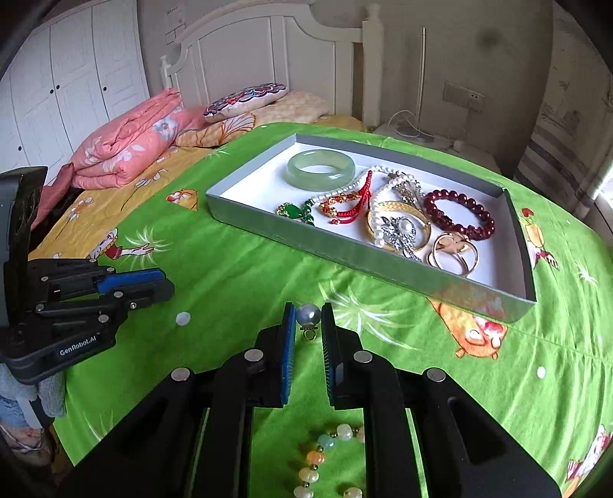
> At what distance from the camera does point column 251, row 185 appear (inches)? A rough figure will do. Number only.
10
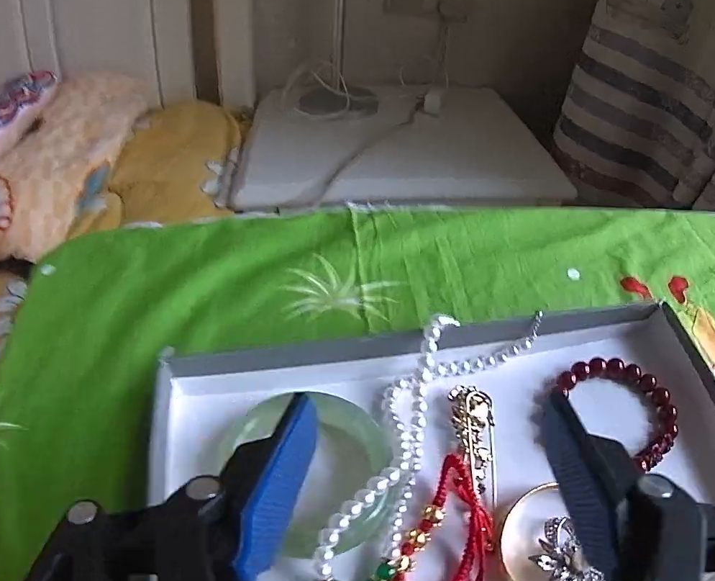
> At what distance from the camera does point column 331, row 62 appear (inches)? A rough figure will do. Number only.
31
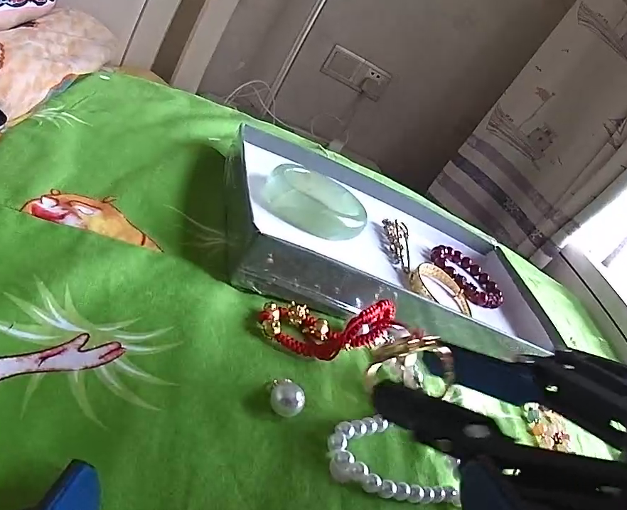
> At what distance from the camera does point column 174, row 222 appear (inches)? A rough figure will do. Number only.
9
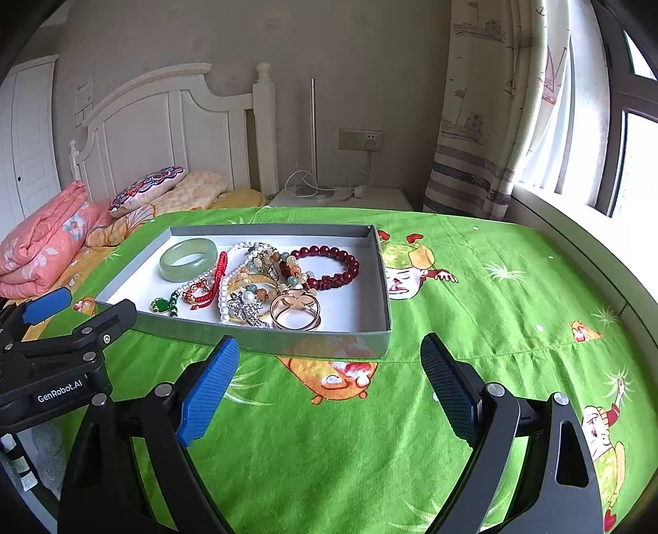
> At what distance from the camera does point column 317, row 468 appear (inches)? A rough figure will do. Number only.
5
